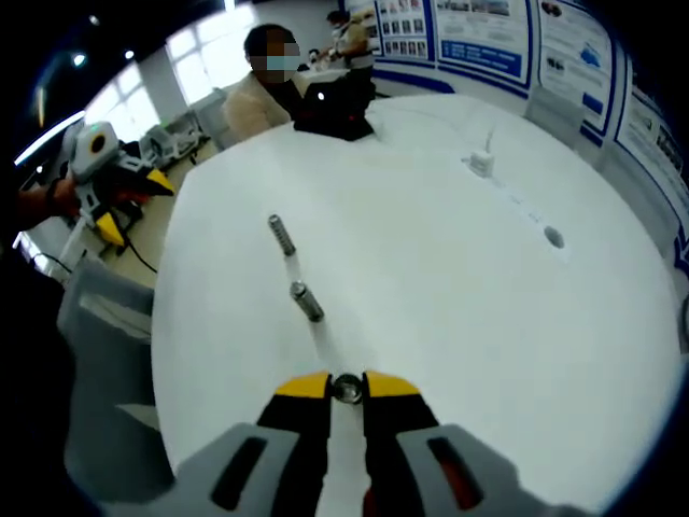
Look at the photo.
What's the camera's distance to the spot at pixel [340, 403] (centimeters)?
16.9 cm

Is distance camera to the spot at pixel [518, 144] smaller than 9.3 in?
No

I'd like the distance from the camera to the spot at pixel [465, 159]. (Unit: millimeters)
348 mm

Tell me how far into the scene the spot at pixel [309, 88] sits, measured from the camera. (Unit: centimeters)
46.5 cm

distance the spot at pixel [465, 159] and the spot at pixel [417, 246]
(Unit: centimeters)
24.5 cm

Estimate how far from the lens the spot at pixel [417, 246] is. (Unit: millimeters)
250 mm

